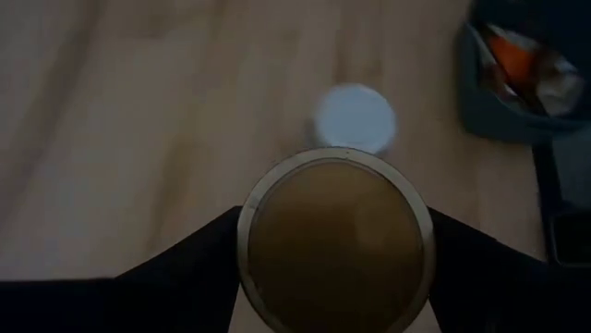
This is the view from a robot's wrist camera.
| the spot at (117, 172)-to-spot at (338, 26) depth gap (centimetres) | 6.5 |
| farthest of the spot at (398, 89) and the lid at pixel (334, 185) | spot at (398, 89) |
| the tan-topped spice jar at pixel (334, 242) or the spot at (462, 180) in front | tan-topped spice jar at pixel (334, 242) |
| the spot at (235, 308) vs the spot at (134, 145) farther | spot at (134, 145) |
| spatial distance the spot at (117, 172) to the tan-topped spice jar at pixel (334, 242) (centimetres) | 24.3 |
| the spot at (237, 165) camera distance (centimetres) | 26.9 |
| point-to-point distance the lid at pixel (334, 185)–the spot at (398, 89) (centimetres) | 24.5 |
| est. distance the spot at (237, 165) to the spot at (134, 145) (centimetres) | 9.6 |
